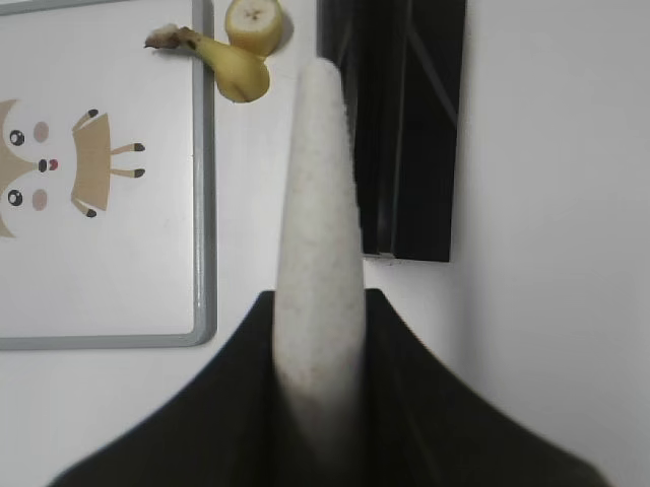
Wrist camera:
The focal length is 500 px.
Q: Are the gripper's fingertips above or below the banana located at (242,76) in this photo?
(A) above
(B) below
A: B
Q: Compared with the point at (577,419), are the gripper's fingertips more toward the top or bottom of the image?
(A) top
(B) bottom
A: A
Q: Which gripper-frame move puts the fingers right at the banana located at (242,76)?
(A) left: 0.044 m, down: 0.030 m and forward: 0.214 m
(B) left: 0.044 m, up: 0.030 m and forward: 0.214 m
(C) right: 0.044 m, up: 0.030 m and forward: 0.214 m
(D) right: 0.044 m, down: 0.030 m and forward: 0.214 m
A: B
